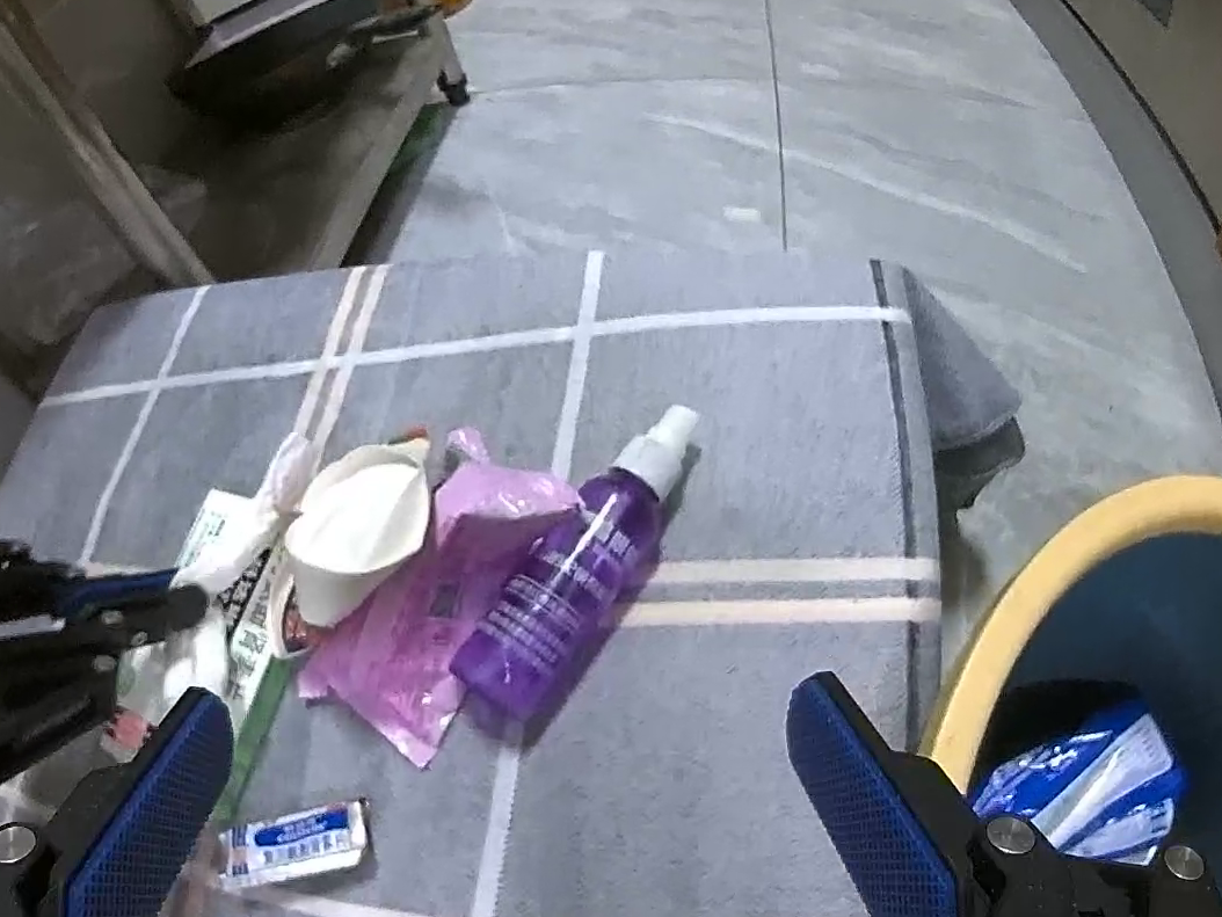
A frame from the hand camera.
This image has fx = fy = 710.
Operator: Which side should I shove the pink wrapper from, right or left, so it slides out of the frame across the closer side edge?
Robot: right
Operator: To drag the pink wrapper away from the centre of the photo, which way should it be pulled, left or right?
Robot: left
